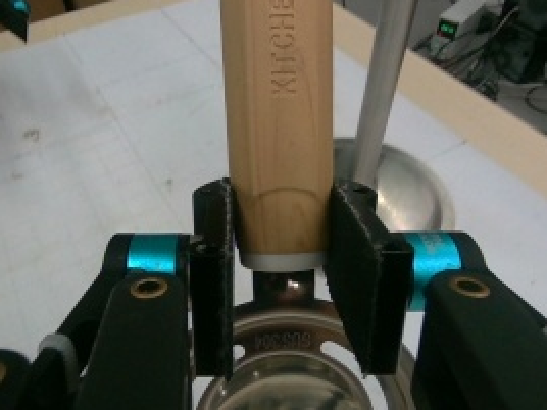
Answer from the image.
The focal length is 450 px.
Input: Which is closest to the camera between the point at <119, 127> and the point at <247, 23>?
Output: The point at <247, 23>
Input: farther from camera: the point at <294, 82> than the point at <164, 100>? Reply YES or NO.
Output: NO
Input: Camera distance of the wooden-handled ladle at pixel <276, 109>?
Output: 9.3 centimetres
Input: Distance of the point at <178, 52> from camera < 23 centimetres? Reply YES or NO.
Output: NO
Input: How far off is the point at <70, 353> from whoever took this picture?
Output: 6.1 centimetres
